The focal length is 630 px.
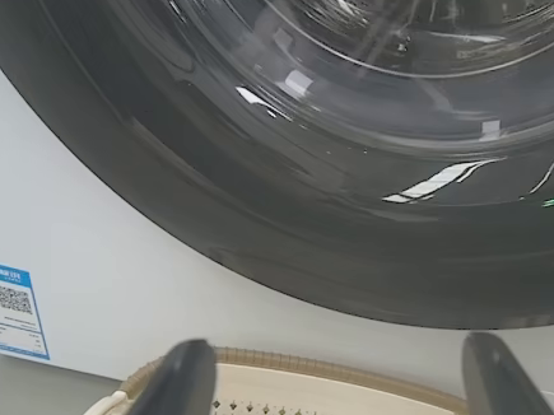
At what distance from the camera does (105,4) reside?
33.1cm

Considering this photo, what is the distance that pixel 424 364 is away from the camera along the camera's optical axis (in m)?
0.47

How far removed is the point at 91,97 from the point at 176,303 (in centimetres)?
18.6

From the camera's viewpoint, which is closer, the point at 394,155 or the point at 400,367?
the point at 394,155

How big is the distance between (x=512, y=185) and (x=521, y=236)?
2.8 cm

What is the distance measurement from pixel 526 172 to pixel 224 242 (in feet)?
0.58

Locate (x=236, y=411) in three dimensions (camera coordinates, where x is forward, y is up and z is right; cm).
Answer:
(47.7, -15.4, -3.0)

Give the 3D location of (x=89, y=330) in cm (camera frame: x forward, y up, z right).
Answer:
(52.1, -9.9, -14.7)

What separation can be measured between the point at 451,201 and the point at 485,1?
0.11 m

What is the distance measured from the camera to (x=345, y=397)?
1.512 ft

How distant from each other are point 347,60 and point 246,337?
226 mm

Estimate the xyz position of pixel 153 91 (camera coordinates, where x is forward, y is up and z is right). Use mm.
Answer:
(346, 60, -64)

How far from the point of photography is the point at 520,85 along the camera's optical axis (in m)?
0.35

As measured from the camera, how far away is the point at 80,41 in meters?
0.34

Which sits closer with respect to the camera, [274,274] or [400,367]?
[274,274]

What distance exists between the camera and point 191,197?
37.1 cm

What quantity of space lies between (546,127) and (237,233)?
0.18 m

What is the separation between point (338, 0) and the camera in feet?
1.20

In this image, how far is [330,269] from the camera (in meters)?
0.38

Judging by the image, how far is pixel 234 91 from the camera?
1.179 ft
